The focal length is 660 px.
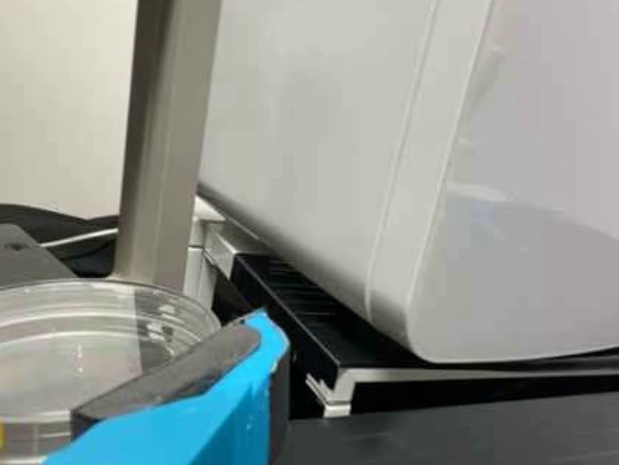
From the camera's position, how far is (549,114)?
31.6 centimetres

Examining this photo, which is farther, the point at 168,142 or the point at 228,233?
the point at 228,233

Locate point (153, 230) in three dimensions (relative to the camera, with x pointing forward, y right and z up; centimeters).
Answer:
(31.7, -7.6, 0.1)

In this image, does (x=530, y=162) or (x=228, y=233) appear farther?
(x=228, y=233)

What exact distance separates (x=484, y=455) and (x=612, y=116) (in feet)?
0.59

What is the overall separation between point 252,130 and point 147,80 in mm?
136

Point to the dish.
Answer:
(25, 346)

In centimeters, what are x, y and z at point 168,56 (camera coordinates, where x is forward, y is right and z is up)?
(29.4, -6.3, 7.8)

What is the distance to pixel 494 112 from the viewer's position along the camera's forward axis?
29.5cm

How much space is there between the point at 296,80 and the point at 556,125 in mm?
145

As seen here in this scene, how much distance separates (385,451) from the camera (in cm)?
26.7

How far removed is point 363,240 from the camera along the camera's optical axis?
1.097ft

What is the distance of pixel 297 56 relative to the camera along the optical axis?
39.0 cm

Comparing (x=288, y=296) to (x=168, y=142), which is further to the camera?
(x=288, y=296)

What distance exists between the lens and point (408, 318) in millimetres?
312

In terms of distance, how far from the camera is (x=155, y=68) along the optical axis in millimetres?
301

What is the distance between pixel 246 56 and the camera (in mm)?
442

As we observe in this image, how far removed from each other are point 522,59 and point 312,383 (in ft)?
0.61
